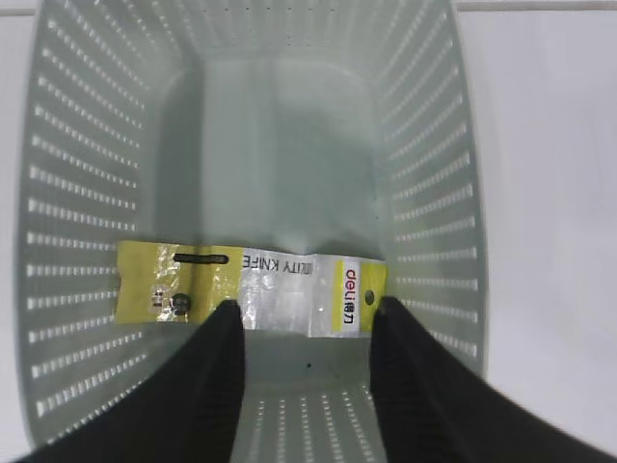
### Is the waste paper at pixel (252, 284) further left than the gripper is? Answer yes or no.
Yes

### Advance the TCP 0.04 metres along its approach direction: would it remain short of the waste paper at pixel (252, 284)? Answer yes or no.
Yes

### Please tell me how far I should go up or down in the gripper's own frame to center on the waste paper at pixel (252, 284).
Down 0.051 metres

